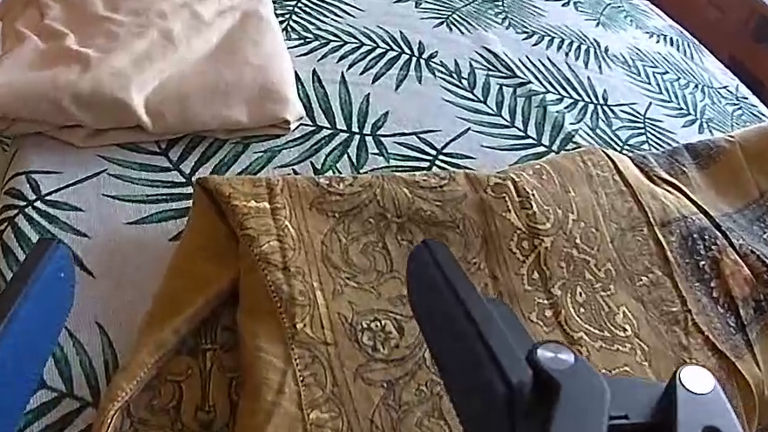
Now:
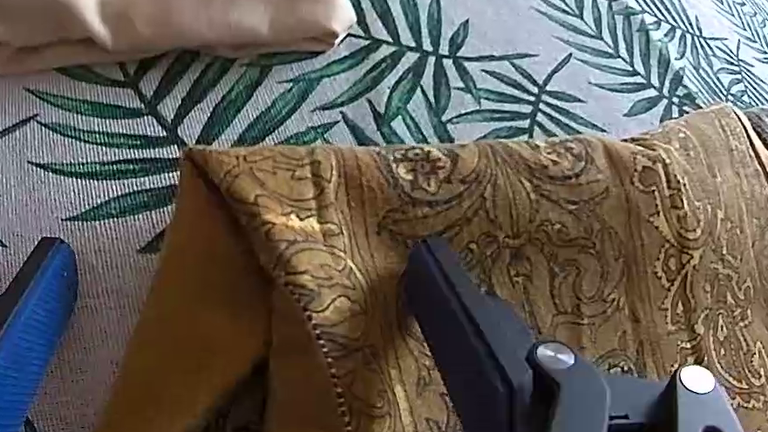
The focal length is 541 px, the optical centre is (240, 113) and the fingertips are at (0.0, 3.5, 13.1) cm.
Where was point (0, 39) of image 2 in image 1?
[84, 123]
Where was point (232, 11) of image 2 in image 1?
[225, 109]
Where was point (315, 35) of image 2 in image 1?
[275, 123]
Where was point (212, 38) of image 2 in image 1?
[213, 125]
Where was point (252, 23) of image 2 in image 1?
[237, 115]
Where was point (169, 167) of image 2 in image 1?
[187, 197]
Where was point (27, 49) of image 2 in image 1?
[99, 131]
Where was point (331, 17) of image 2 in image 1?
[285, 111]
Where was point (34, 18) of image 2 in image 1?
[107, 111]
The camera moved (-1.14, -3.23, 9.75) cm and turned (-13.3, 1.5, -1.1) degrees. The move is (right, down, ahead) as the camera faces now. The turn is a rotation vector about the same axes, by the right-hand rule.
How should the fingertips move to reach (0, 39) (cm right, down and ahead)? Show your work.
Match in image 1: (84, 123)
Lens distortion: too large to triangulate
Depth by eye ≈ 14.1 cm
Right of the camera ≈ -6.8 cm
Down from the camera ≈ -2.1 cm
Offset = (right, down, depth) − fingertips = (-6.8, -2.1, 14.1) − (0.0, 3.5, 13.1) = (-6.8, -5.6, 1.0) cm
Between the fingers? no
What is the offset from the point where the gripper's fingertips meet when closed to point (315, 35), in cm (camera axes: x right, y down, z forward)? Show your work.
Match in image 1: (275, 123)
Lens distortion: small
Without the rotation = (275, 123) rotated by (13.3, -1.5, 1.1) degrees = (262, -4)
Disparity in x = 262 − 315 = -53 px
Pixels from centre = 262 − 240 = 22 px
Depth = (focal length × move right − pixels from centre × move ahead) / disparity = (541 × (-1.14) − 22 × 9.75) / (-53) = (-616.74 − 214.5) / (-53) = -831.24 / (-53) = 15.7 cm
Right of the camera = (x − centre x) × depth / focal length = (315 − 240) × 15.7 / 541 = 2.2 cm
Down from the camera = (y − centre y) × depth / focal length = (35 − 113) × 15.7 / 541 = -2.3 cm
Offset = (right, down, depth) − fingertips = (2.2, -2.3, 15.7) − (0.0, 3.5, 13.1) = (2.2, -5.8, 2.6) cm
Between the fingers? no
